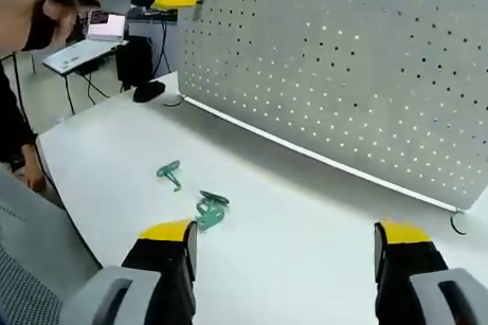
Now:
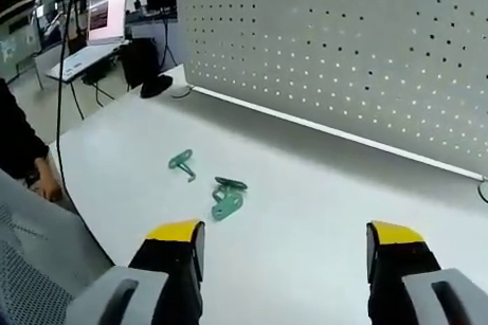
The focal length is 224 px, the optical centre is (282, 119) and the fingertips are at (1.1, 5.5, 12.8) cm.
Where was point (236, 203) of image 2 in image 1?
[218, 217]
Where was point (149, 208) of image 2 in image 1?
[135, 214]
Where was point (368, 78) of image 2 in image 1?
[353, 110]
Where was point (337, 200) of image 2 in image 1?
[313, 223]
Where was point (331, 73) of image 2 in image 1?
[318, 101]
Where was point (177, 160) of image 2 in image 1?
[164, 169]
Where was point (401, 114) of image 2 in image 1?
[381, 146]
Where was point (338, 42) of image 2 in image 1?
[327, 73]
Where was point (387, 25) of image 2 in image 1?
[376, 62]
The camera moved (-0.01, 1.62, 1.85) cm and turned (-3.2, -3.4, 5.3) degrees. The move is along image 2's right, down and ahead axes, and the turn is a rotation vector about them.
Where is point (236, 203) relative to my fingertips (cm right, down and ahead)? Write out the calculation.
In image 1: (218, 217)
Lens distortion: too large to triangulate
Depth: about 25.7 cm
Right of the camera: about -5.6 cm
Down from the camera: about 10.4 cm
From the fingertips = (right, down, depth) - fingertips = (-5.6, 10.4, 25.7) - (1.1, 5.5, 12.8) = (-6.7, 4.9, 12.9) cm
Between the fingers? no
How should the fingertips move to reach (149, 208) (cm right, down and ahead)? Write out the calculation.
In image 1: (135, 214)
Lens distortion: too large to triangulate
Depth: about 24.6 cm
Right of the camera: about -17.8 cm
Down from the camera: about 11.9 cm
From the fingertips = (right, down, depth) - fingertips = (-17.8, 11.9, 24.6) - (1.1, 5.5, 12.8) = (-18.9, 6.4, 11.8) cm
Between the fingers? no
